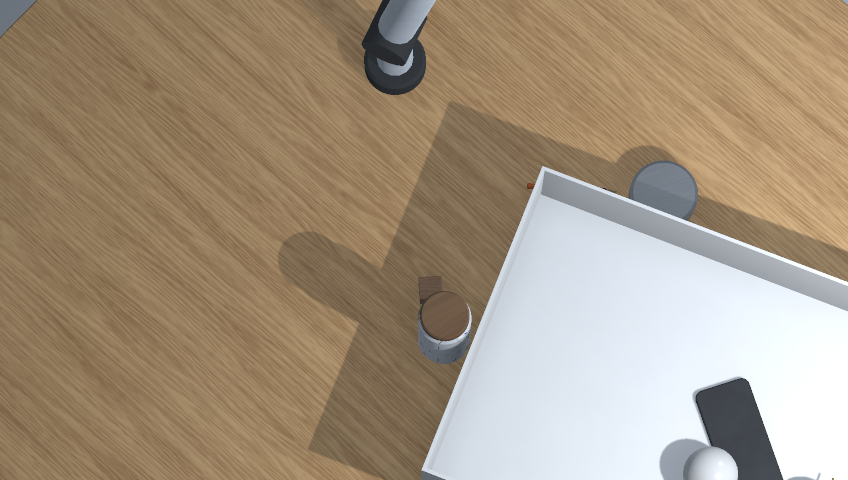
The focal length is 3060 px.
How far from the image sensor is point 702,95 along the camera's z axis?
3851mm

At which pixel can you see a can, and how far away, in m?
[665,188], 3.787 m

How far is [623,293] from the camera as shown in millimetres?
3789

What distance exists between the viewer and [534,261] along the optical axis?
3.798m

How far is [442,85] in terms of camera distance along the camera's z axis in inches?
151.70

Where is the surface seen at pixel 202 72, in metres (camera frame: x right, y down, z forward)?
(-0.279, -0.211, 3.856)

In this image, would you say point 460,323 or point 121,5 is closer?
point 460,323

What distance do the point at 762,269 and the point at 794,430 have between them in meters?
0.201

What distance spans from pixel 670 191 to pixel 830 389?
313 mm

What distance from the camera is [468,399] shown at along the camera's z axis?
3757 millimetres

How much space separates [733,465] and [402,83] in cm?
62.9

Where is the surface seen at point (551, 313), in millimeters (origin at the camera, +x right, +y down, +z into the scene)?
(158, 91, 3783)

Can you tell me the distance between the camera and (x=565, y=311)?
3783 millimetres

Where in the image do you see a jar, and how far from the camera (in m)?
[444,327], 3.631 m

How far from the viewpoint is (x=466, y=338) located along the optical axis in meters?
3.682

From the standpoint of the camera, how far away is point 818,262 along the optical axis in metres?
3.802

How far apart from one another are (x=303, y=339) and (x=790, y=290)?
606 millimetres
